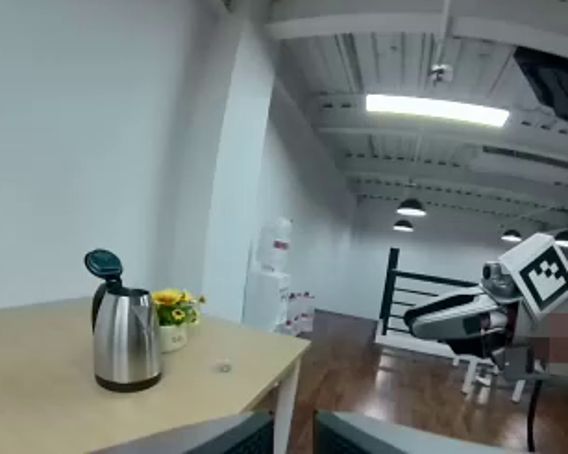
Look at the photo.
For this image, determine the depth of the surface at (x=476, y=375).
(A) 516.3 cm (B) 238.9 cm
(B) 238.9 cm
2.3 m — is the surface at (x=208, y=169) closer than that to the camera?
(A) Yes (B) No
(A) Yes
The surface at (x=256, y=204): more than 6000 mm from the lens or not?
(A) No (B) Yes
(A) No
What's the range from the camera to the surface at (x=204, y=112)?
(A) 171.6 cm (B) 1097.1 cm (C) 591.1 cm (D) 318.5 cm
(A) 171.6 cm
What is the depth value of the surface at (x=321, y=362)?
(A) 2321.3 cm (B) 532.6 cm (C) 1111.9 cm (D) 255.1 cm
(D) 255.1 cm
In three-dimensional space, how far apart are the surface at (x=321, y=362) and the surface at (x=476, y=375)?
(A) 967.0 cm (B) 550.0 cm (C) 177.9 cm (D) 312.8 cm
(C) 177.9 cm
